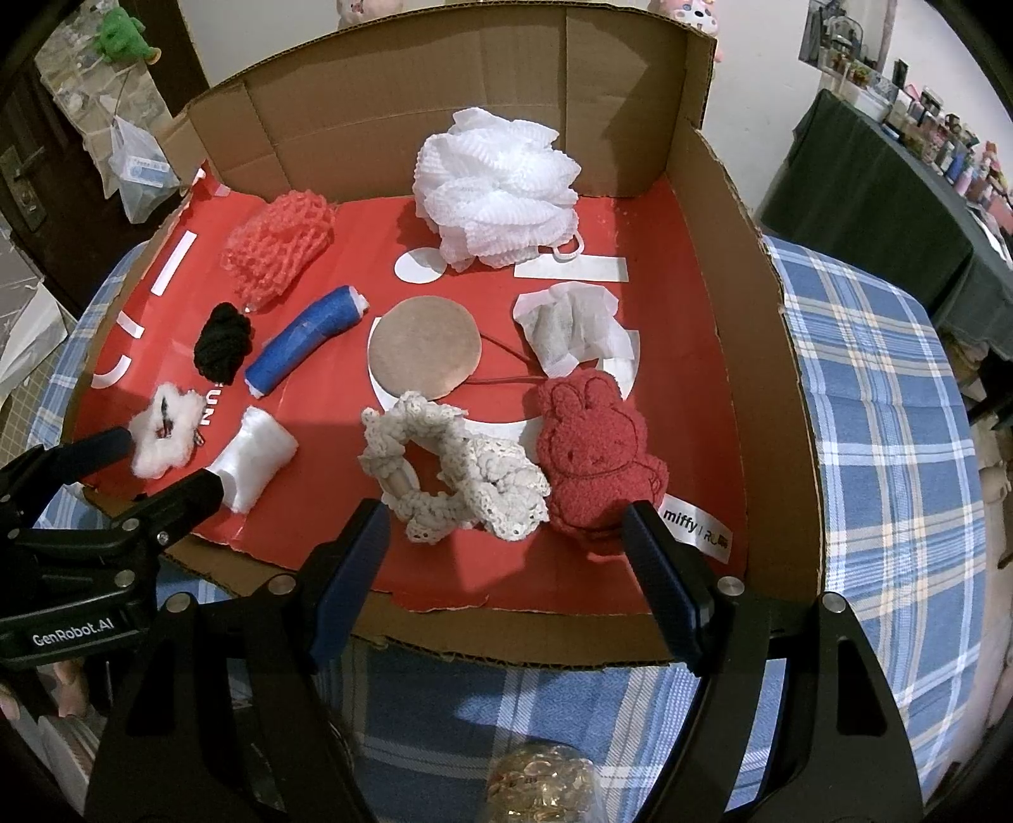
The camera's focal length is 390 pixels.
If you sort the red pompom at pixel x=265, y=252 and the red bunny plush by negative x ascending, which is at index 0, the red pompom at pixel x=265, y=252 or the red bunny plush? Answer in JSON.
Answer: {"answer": "the red bunny plush"}
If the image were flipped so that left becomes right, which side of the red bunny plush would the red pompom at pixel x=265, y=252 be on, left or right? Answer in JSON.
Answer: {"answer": "right"}
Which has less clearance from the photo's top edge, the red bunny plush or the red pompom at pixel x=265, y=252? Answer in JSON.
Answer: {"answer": "the red pompom"}
